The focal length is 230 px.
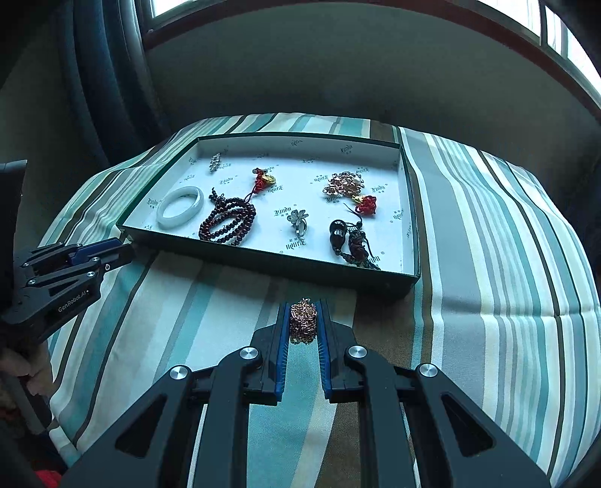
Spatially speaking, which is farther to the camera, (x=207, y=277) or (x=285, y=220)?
(x=285, y=220)

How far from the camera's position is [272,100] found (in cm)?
64.0

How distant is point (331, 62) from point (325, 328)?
2.360 feet

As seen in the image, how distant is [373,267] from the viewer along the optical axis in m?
0.20

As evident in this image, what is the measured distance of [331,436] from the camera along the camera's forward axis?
0.389ft

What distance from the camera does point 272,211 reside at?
247mm

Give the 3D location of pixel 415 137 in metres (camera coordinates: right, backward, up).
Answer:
(0.230, -0.392, 0.237)

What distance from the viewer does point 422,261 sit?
198 mm

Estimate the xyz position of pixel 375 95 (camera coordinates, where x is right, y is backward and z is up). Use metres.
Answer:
(0.216, -0.556, 0.475)

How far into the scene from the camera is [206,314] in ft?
0.59

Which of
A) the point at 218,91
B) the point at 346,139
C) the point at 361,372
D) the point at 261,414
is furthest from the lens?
the point at 218,91

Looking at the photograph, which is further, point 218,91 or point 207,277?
point 218,91

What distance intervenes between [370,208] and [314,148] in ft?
0.45

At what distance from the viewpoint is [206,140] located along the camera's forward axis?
0.33 metres

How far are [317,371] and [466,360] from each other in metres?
0.12

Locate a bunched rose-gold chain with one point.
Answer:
[302,321]

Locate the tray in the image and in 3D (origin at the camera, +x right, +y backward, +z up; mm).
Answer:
(262, 262), at (-34, -184, -9)

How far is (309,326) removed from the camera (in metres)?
0.11

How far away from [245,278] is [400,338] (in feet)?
0.46
